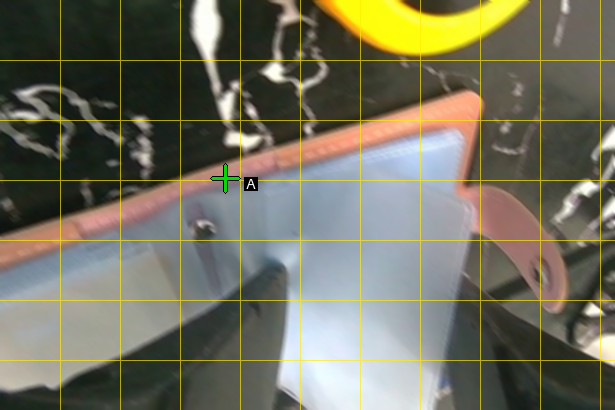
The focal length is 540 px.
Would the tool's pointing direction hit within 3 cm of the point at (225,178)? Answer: no
